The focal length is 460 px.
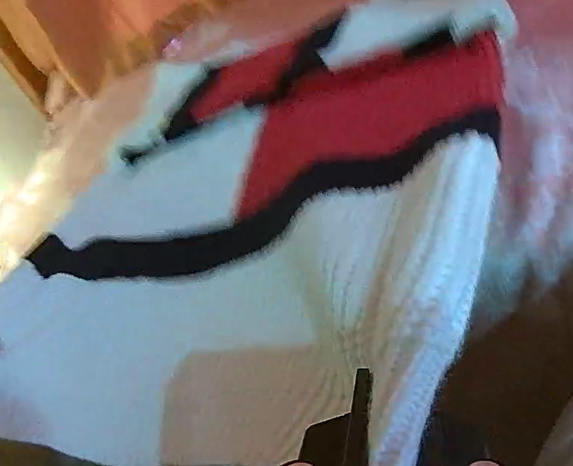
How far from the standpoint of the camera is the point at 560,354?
16.8 centimetres

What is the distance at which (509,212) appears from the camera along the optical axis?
0.218 meters

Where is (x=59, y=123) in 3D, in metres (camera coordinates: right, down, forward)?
(-0.529, -0.253, 0.945)

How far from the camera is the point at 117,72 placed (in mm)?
869

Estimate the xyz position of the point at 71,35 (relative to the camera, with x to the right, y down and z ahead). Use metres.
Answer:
(-0.441, -0.386, 0.781)

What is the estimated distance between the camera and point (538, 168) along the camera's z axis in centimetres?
22.6

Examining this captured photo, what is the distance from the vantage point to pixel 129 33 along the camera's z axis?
81.7cm

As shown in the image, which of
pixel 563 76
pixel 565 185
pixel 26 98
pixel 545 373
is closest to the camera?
pixel 545 373

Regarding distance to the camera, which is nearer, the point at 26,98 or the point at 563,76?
the point at 563,76

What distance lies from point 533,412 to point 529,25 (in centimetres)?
31.5

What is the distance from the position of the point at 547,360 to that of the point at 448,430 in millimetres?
119

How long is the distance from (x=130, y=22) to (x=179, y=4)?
108mm

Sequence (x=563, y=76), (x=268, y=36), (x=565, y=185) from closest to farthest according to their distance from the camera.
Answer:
(x=565, y=185) < (x=563, y=76) < (x=268, y=36)

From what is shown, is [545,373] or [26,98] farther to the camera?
[26,98]

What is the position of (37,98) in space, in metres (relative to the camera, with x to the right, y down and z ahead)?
(-0.621, -0.330, 0.976)

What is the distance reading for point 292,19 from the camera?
0.604 meters

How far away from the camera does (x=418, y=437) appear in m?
0.082

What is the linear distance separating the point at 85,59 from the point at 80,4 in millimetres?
118

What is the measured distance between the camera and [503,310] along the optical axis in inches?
7.58

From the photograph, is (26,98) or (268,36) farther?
(26,98)

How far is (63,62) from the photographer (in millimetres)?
802

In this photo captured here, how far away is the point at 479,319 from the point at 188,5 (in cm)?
79.8
